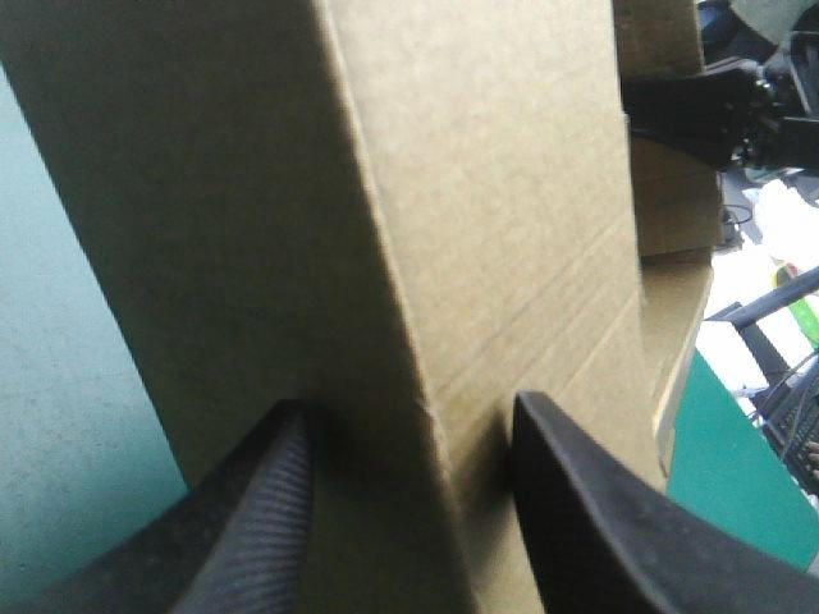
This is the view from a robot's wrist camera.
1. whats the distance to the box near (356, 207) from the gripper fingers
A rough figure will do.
0.05 m
